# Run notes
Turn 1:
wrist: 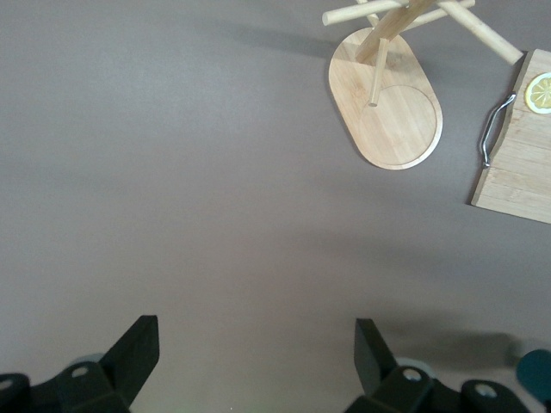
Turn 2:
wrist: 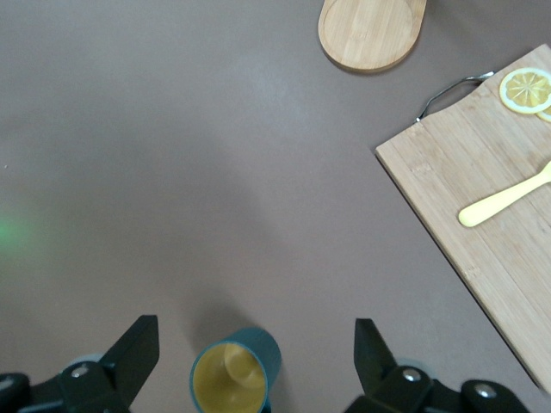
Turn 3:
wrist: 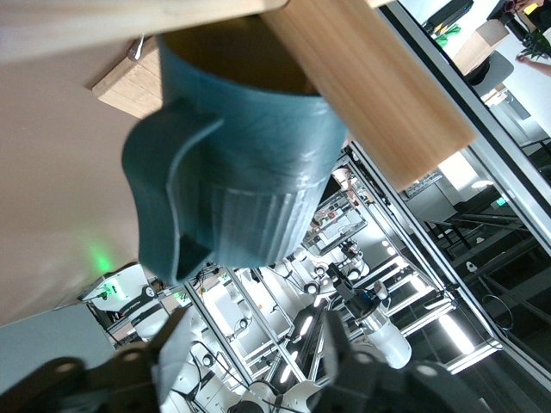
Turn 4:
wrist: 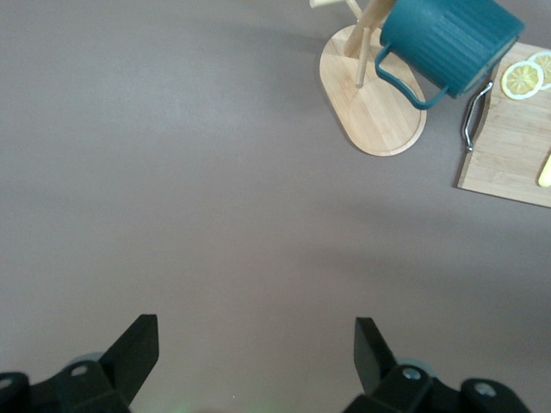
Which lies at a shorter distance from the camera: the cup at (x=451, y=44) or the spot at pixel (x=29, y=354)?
The closer one is the cup at (x=451, y=44).
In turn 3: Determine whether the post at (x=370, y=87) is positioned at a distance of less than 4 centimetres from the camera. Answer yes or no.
No
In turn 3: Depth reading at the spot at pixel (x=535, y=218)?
Somewhere near 43.5 centimetres.
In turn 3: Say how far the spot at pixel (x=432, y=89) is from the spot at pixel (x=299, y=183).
It comes to 5.7 centimetres.
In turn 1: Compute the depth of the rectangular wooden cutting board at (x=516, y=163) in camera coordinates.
The depth is 51.4 centimetres.
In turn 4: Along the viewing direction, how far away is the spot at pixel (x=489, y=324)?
The camera is 62.2 centimetres from the spot at pixel (x=489, y=324).
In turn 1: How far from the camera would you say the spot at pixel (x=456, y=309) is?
58.8 centimetres or so.
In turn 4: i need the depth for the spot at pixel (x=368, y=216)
It's about 59.1 centimetres away.
